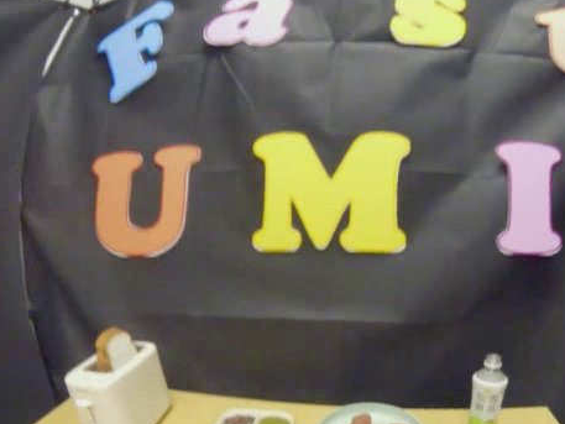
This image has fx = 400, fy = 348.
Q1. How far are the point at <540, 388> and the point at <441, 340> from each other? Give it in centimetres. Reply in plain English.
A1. The segment joining the point at <540, 388> and the point at <441, 340> has a length of 29.5 centimeters.

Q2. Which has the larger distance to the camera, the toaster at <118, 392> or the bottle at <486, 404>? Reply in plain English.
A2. Of the toaster at <118, 392> and the bottle at <486, 404>, the one farther from the camera is the toaster.

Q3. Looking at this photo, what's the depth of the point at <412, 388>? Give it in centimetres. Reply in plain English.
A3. In this image, the depth of the point at <412, 388> is roughly 78.0 centimeters.

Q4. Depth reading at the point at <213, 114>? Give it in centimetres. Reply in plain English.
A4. The point at <213, 114> is at a depth of 93.8 centimeters.

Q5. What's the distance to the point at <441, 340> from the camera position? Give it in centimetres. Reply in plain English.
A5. The camera is separated from the point at <441, 340> by 77.5 centimeters.

